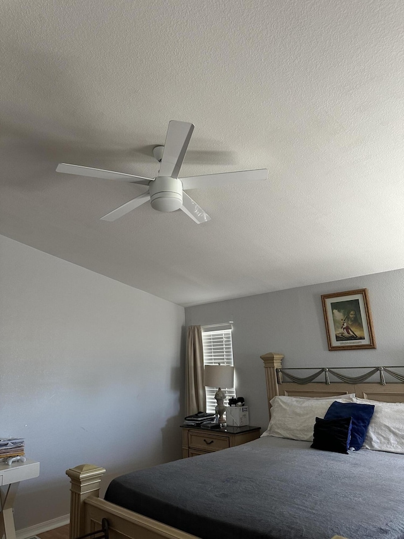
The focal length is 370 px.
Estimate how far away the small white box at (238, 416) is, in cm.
435.5
